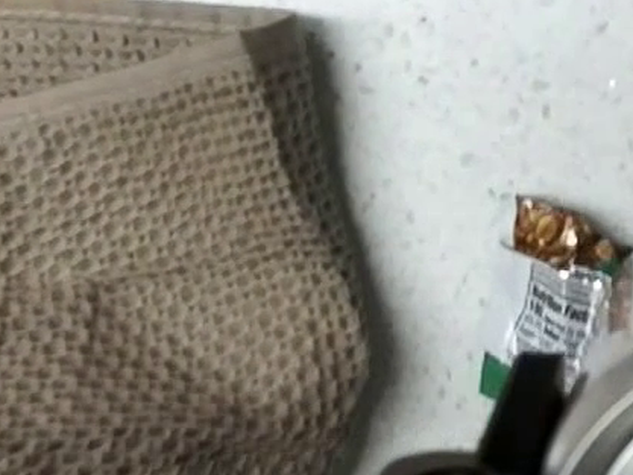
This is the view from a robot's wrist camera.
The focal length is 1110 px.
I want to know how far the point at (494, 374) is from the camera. 28.9 cm
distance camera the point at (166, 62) 29.0 cm
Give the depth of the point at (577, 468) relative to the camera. 11.7 cm
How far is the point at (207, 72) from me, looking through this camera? 28.4 cm
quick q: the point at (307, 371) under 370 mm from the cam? yes
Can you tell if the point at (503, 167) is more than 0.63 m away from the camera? no
